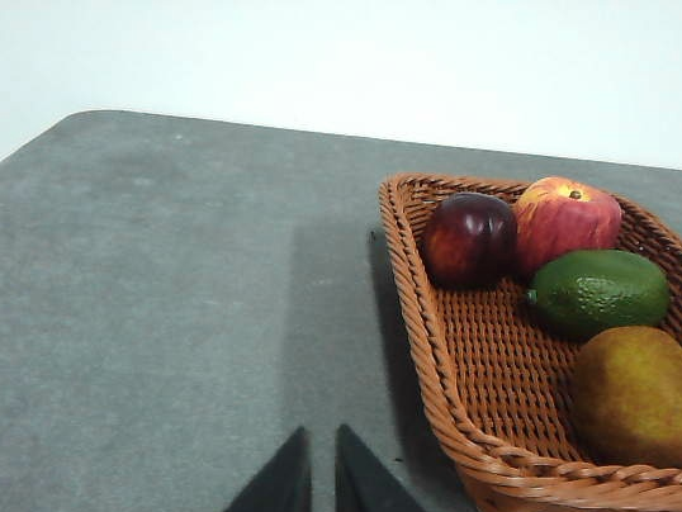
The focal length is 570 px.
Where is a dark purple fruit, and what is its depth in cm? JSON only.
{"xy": [469, 236], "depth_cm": 36.9}
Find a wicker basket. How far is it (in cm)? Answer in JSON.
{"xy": [441, 406], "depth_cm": 22.1}
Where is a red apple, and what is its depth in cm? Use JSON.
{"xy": [568, 219], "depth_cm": 37.1}
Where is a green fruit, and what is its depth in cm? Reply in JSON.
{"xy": [600, 289], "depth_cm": 33.1}
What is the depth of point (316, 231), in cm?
47.7
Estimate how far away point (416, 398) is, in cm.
31.1
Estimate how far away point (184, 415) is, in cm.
28.5
